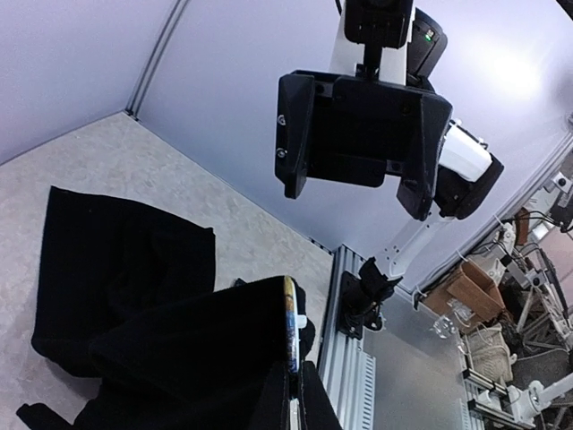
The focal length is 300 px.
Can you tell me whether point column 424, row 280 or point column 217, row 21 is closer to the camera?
Point column 217, row 21
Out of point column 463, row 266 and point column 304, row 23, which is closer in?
Point column 304, row 23
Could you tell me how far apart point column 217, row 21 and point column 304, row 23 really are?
About 222 millimetres
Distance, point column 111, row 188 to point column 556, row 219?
About 1061 millimetres
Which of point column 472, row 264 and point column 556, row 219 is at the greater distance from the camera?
Point column 472, row 264
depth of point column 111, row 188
About 555 millimetres
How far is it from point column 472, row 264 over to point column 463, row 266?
About 32 millimetres
